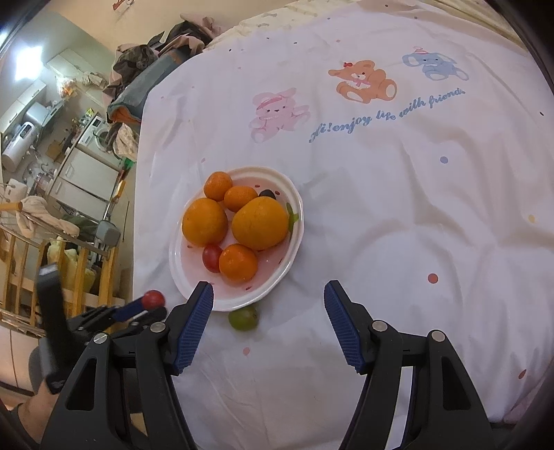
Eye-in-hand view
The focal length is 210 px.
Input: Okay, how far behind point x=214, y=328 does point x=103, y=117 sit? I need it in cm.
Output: 168.5
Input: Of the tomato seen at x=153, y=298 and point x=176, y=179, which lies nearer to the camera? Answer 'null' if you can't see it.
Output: tomato seen at x=153, y=298
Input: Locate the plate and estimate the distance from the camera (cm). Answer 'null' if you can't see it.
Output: x=297, y=207, 23.0 cm
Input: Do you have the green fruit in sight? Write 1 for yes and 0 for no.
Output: 1
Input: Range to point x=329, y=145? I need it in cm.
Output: 25.1
